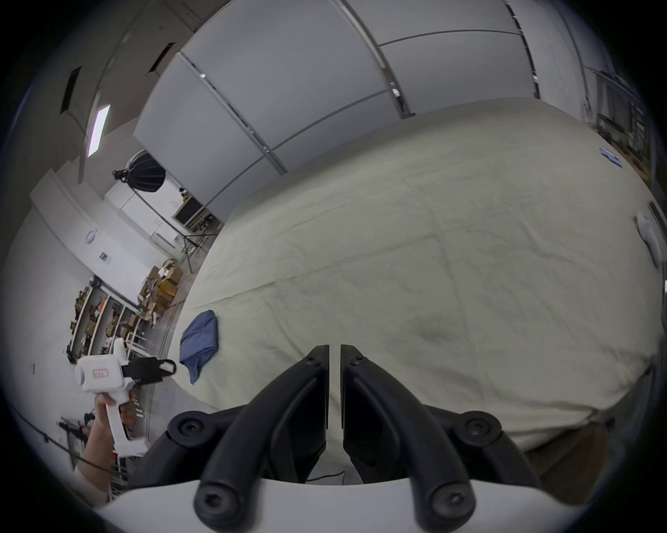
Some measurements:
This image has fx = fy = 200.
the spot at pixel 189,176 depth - 142.4 cm
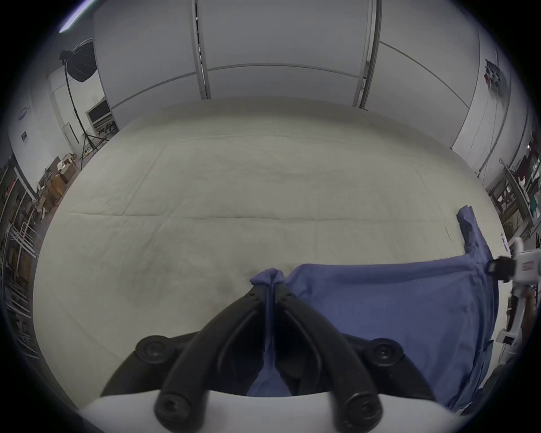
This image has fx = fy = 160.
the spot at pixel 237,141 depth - 28.2 cm
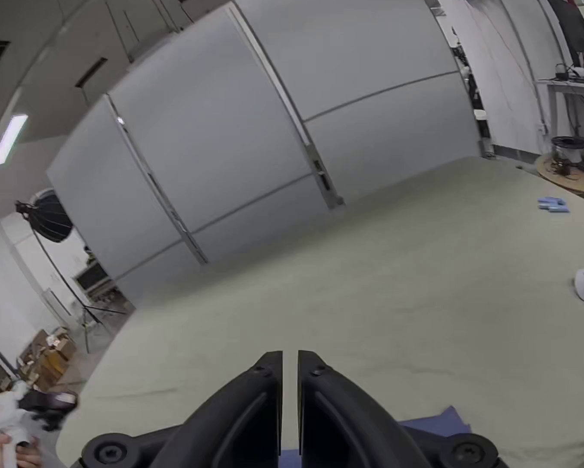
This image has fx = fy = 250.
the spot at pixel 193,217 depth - 159.7 cm
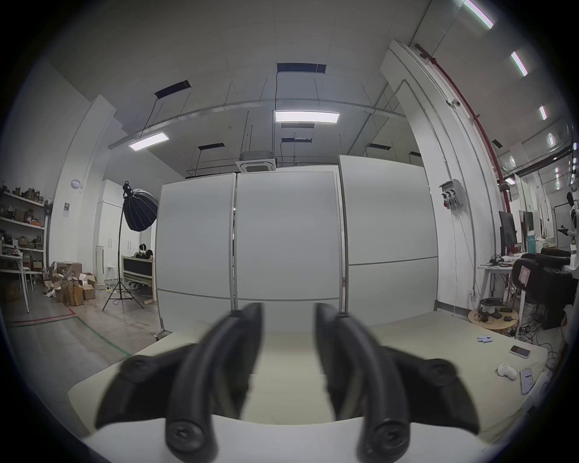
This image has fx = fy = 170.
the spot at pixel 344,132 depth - 583.5 cm
